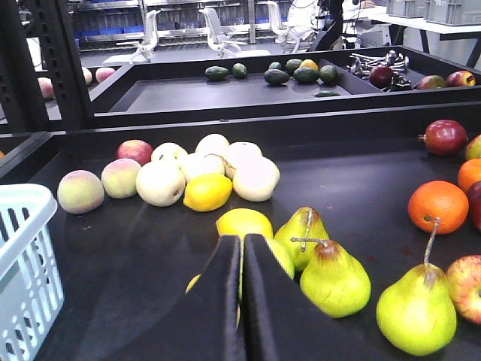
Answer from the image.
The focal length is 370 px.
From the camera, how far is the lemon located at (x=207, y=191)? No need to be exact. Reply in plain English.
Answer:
Estimated at 63 cm.
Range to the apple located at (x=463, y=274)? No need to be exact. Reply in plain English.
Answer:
Estimated at 40 cm.
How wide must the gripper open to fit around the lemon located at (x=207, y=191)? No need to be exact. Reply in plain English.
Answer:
It's about 8 cm across.
